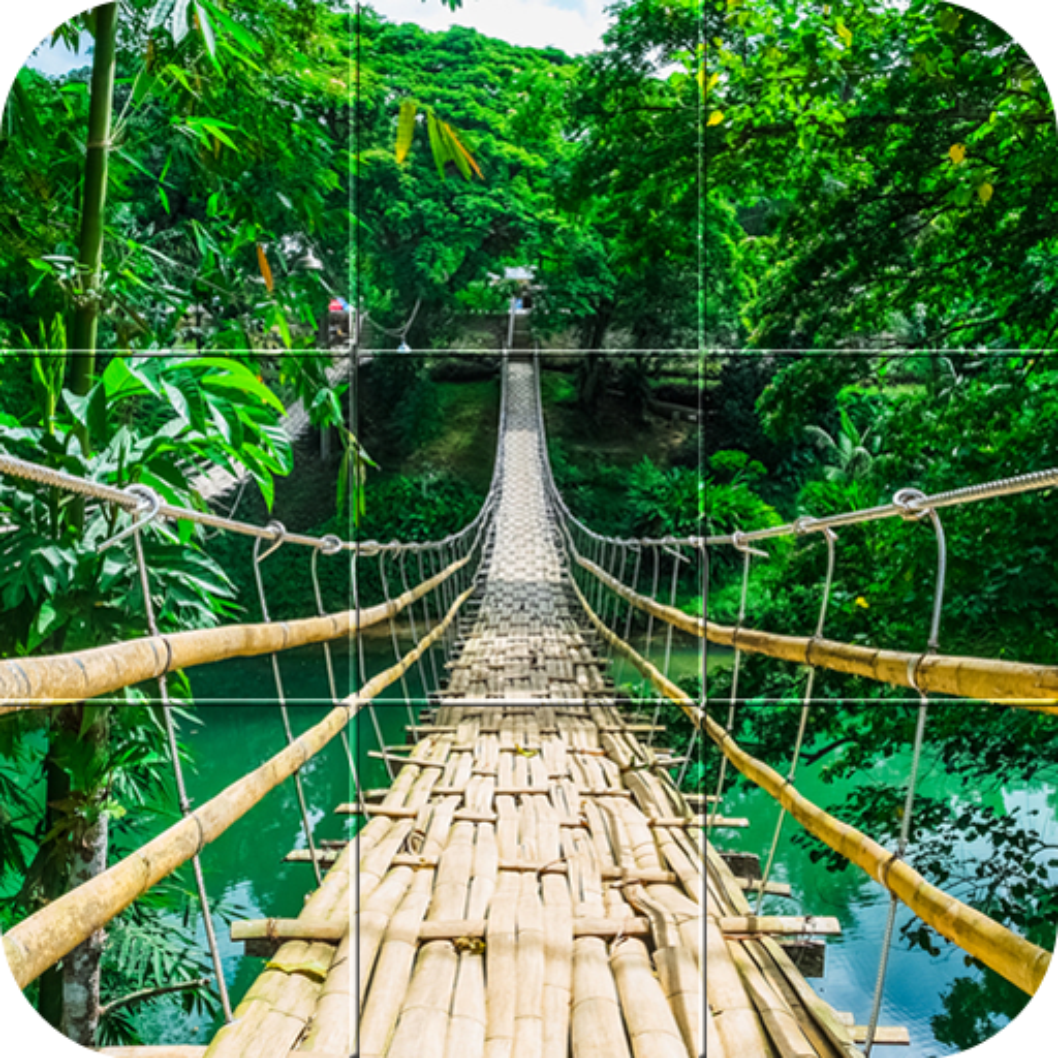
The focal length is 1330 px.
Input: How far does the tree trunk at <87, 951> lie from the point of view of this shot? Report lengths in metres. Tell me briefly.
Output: It's about 5.02 m away.
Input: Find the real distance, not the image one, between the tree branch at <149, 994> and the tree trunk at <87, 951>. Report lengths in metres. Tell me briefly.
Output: I get 0.29 m.
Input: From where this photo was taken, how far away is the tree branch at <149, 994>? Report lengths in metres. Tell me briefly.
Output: Its depth is about 4.99 m.
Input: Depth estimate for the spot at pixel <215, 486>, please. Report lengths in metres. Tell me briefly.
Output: 5.57 m.
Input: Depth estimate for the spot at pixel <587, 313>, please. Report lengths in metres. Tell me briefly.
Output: Roughly 5.36 m from the viewpoint.
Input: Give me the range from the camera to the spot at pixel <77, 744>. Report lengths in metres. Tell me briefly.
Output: Around 5.17 m.
